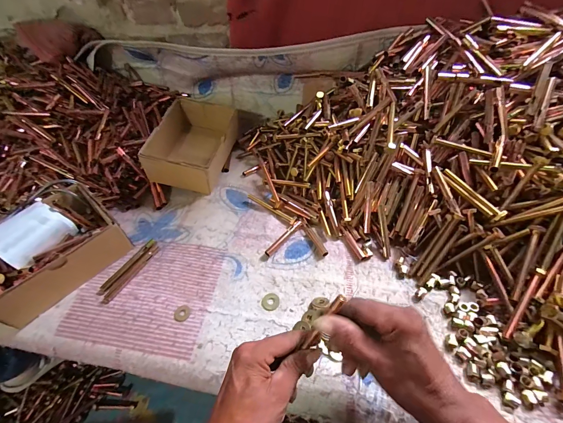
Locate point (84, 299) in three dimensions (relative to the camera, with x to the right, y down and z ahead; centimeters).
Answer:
(-29.6, 13.1, 42.5)

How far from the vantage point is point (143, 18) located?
711 mm

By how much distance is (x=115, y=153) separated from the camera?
56.9cm

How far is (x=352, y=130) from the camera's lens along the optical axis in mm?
506

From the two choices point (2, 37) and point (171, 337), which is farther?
point (2, 37)

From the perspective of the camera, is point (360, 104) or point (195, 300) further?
point (360, 104)

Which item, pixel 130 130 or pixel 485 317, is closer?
pixel 485 317

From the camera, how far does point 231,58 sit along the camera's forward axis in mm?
639

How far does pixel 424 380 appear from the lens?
227 millimetres

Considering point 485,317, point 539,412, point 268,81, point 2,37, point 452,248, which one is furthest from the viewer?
point 2,37

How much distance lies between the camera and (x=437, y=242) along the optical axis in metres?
0.418

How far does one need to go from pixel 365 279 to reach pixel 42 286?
0.456 m

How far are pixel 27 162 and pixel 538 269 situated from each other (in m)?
0.880

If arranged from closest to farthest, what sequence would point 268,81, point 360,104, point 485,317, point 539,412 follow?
point 539,412 → point 485,317 → point 360,104 → point 268,81

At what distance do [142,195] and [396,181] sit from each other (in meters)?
0.483

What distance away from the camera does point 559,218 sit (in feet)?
1.220

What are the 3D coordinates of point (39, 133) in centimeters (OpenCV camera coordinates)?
(-48.9, -15.8, 57.2)

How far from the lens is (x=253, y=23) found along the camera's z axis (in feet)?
2.002

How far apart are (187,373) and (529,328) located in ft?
1.400

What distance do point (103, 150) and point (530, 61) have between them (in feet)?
2.488

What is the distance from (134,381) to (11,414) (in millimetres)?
296

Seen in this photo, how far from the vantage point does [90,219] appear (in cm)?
50.7

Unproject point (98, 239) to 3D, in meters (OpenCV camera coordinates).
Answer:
(-0.268, 0.041, 0.415)
